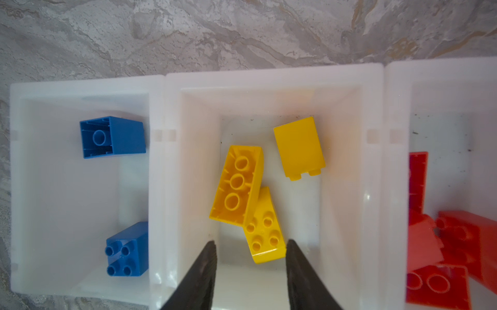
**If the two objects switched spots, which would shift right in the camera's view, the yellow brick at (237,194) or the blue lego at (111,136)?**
The blue lego.

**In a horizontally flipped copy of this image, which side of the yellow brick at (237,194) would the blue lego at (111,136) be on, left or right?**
Right.

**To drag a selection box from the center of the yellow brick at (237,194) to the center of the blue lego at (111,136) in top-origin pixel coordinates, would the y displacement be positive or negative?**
Negative.

